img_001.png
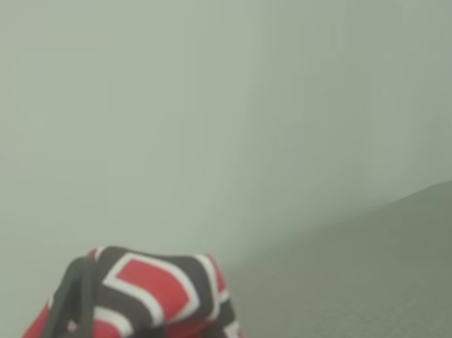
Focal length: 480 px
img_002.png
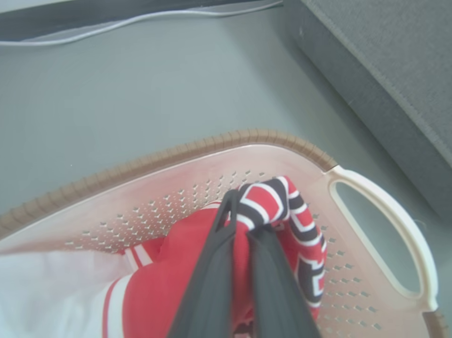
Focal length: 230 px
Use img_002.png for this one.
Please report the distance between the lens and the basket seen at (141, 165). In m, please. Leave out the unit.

0.161

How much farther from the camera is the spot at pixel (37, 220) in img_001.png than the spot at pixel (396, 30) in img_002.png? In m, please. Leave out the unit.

0.368

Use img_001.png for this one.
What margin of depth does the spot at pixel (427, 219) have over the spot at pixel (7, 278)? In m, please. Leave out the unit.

0.394

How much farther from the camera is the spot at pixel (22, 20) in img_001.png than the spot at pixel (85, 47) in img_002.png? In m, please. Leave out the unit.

0.137

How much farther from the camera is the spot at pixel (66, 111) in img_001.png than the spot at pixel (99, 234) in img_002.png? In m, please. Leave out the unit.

0.402

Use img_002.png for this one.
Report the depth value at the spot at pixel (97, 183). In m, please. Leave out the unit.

0.155

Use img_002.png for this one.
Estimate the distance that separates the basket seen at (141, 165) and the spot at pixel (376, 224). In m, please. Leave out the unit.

0.343

